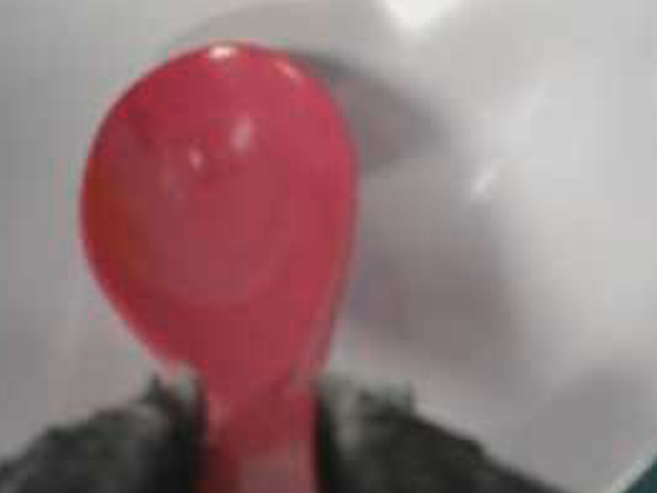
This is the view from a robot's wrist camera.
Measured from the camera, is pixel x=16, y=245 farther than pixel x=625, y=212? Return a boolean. True
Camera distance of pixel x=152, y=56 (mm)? The estimated depth of pixel x=152, y=56 from the camera is 222 millimeters.
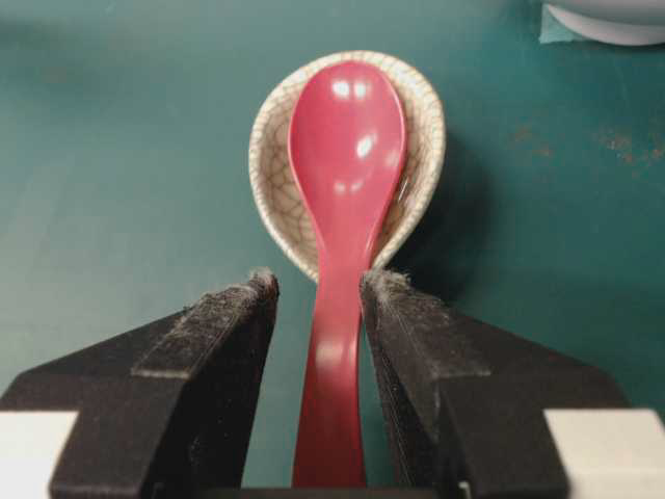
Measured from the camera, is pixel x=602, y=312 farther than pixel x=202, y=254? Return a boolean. False
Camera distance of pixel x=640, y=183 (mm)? The estimated depth of pixel x=640, y=183 from the camera is 205 millimeters.
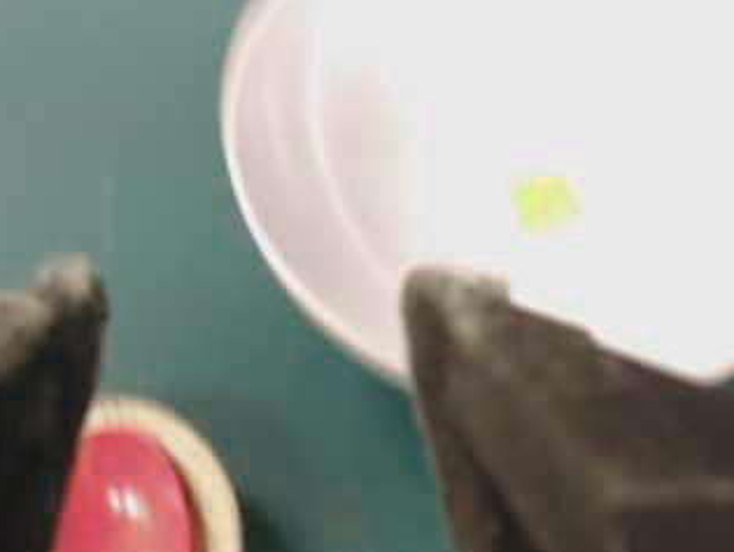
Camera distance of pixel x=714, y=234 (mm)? The estimated depth of pixel x=714, y=234 from the camera is 389 millimeters.
